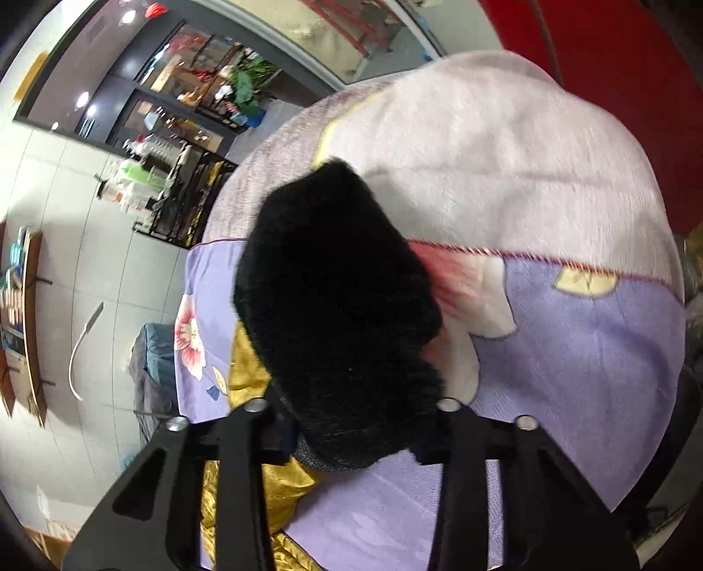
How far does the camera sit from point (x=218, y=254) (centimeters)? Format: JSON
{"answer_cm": 34.0}
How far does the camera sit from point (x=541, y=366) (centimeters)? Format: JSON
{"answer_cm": 11.1}
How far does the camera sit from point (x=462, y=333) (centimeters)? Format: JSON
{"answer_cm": 14.1}
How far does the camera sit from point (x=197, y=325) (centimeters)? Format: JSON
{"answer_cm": 41.9}
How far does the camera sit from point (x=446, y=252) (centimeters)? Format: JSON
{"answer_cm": 14.5}
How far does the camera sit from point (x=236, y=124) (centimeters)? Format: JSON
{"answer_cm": 307.8}
